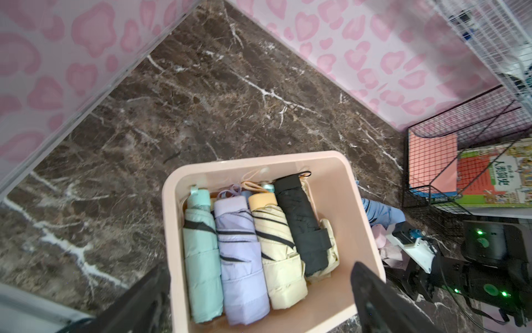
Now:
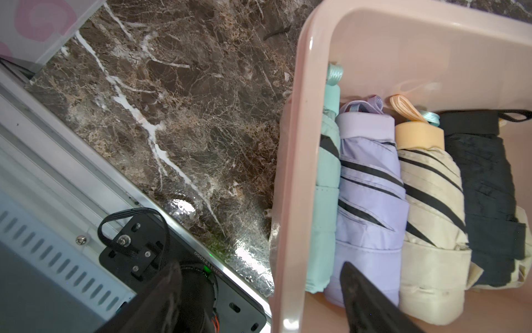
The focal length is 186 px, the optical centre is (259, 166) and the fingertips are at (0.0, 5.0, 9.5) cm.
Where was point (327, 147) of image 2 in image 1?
[202, 228]
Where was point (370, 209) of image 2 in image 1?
[234, 255]
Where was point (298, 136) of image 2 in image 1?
[165, 239]
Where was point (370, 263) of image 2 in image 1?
[242, 286]
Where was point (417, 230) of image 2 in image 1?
[266, 255]
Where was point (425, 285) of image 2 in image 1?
[276, 286]
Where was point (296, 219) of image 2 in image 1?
[173, 285]
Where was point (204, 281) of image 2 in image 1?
out of view
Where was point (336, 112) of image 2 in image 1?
[208, 204]
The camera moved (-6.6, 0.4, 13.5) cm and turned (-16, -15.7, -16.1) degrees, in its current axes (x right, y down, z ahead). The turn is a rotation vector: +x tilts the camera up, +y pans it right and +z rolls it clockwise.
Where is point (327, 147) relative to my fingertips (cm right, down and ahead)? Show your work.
Match in image 1: (202, 228)
Lens distortion: small
Without the rotation = (202, 228) rotated by (16, 15.7, 16.1) degrees = (249, 163)
Shift in x = 249 - 327 = -78 px
Pixels from centre = 249 - 259 = -10 px
Depth = (focal length * move right - pixels from centre * move ahead) / shift = (186 * (-6.6) - (-10) * 13.5) / (-78) = (-1227.6 - (-135)) / (-78) = -1092.6 / (-78) = 14.0 cm
Right of the camera = (x - centre x) * depth / focal length = (327 - 259) * 14.0 / 186 = 5.1 cm
Down from the camera = (y - centre y) * depth / focal length = (147 - 166) * 14.0 / 186 = -1.4 cm
Offset = (right, down, depth) - fingertips = (5.1, -1.4, 14.0) - (0.0, 5.0, 9.5) = (5.1, -6.4, 4.5) cm
Between the fingers? no
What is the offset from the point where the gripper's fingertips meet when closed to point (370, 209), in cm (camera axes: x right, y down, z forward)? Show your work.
Match in image 1: (234, 255)
Lens distortion: small
Without the rotation = (234, 255) rotated by (16, 15.7, 16.1) degrees = (270, 195)
Shift in x = 270 - 370 = -100 px
Pixels from centre = 270 - 259 = 11 px
Depth = (focal length * move right - pixels from centre * move ahead) / shift = (186 * (-6.6) - 11 * 13.5) / (-100) = (-1227.6 - 148.5) / (-100) = -1376.1 / (-100) = 13.8 cm
Right of the camera: about 8.2 cm
Down from the camera: about 3.0 cm
Offset = (right, down, depth) - fingertips = (8.2, 3.0, 13.8) - (0.0, 5.0, 9.5) = (8.2, -2.0, 4.3) cm
Between the fingers? no
